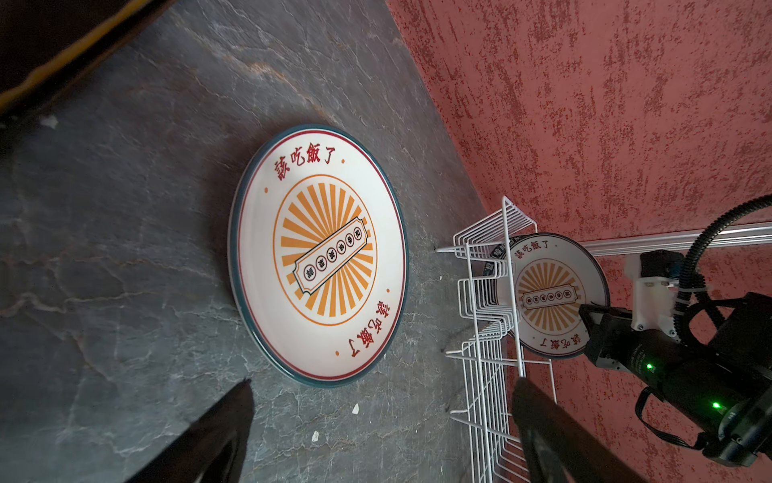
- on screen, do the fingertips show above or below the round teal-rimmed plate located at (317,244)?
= below
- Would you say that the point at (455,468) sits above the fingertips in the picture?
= no
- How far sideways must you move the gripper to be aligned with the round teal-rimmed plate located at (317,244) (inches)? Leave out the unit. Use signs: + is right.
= -2.1
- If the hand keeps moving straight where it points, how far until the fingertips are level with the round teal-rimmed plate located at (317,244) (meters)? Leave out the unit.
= 0.146
